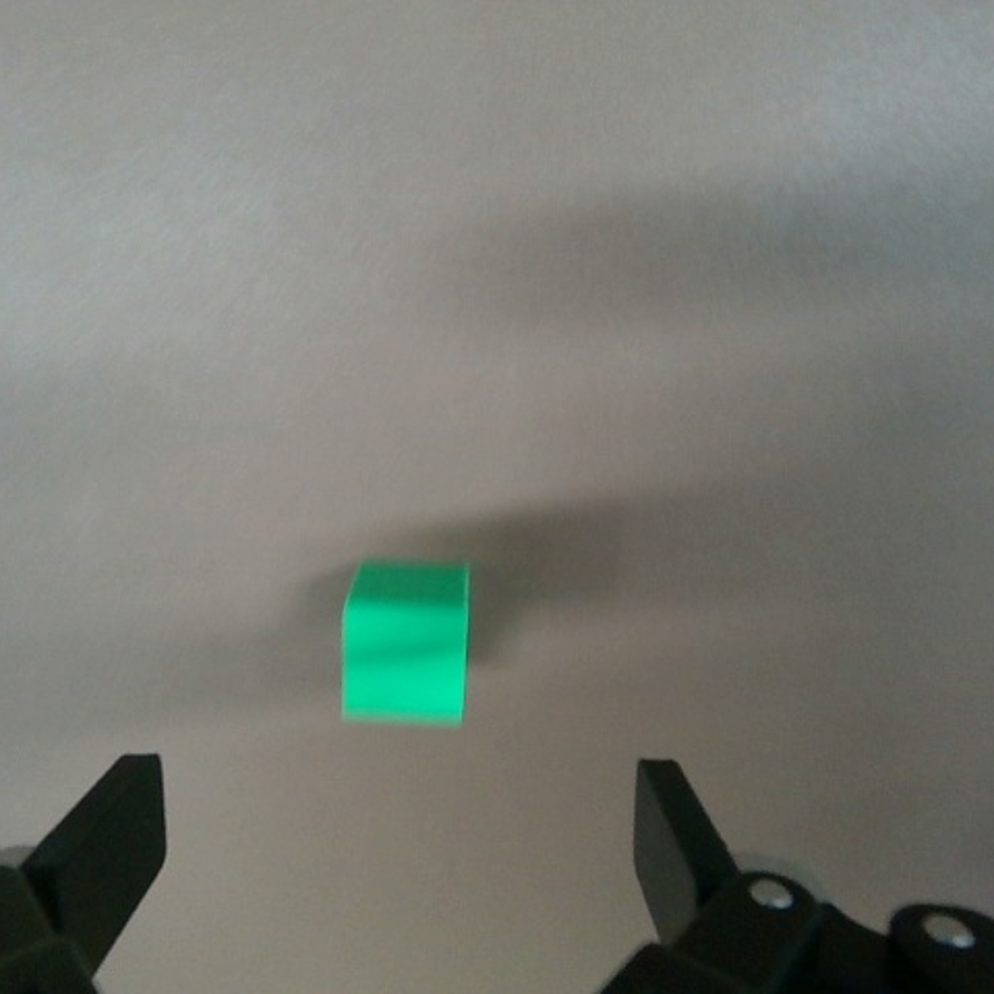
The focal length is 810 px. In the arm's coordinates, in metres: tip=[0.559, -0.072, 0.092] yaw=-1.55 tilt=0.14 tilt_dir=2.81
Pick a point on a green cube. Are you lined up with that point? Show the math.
Green cube: at (406, 642)
Going straight down, the gripper lands at: (422, 694)
Error right in the image ≈ -0.004 m
Error up in the image ≈ 0.015 m
Image right, in the arm's axes = (cos(yaw), sin(yaw)) = (cos(-1.55), sin(-1.55)) = (0.021, -1.000)
Image up, in the arm's axes = (-sin(yaw), cos(yaw)) = (1.000, 0.021)
Move = error right * image right + error up * image up = -0.004 * (0.021, -1.000) + 0.015 * (1.000, 0.021) = (0.015, 0.004) m
New position = tip + move = (0.559, -0.072) + (0.015, 0.004) = (0.574, -0.068) m
Length of the move = sqrt(0.015^2 + 0.004^2) = 0.016 m
Lined up (within 0.02 m)? 0.016 < 0.02, so yes
